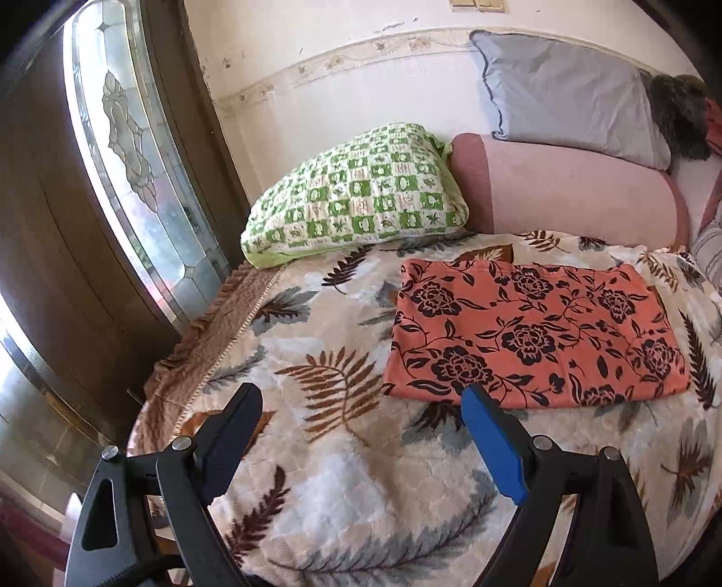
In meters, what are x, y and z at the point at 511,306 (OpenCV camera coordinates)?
(0.225, -0.006, 0.368)

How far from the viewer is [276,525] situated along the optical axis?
0.730 feet

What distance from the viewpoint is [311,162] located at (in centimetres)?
62.5

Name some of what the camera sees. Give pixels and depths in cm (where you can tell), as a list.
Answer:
- glass-panelled door (131,149)
- pink bolster (569,190): 48.1 cm
- green checked pillow (357,194): 53.3 cm
- grey pillow (560,90)
- leaf-patterned blanket (343,452): 25.6 cm

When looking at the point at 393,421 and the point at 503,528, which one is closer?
the point at 503,528

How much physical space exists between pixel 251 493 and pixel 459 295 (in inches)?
15.58

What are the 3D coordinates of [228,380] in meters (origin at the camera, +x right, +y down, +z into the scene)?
(-0.209, 0.111, 0.395)

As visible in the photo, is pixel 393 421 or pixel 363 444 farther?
pixel 393 421

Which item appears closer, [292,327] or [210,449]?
[210,449]

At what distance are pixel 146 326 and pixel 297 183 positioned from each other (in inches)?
25.38

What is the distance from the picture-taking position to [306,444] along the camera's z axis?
292 millimetres

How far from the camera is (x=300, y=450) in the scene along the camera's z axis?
0.942 ft

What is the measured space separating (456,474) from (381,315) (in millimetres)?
272

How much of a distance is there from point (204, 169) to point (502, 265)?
1.044 metres

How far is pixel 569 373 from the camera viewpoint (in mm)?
260

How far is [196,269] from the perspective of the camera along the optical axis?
88.7cm

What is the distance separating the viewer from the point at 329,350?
0.408 m

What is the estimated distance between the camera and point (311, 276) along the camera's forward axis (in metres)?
0.580
